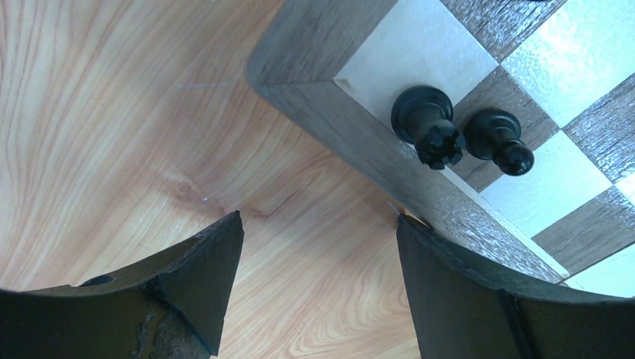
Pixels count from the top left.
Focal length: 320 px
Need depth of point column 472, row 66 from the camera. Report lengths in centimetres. 11.3
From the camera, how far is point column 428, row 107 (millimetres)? 113
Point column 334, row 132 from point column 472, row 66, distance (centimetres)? 5.5
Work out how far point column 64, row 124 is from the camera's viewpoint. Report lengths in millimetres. 135
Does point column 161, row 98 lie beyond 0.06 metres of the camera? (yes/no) yes
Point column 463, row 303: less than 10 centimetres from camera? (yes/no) yes
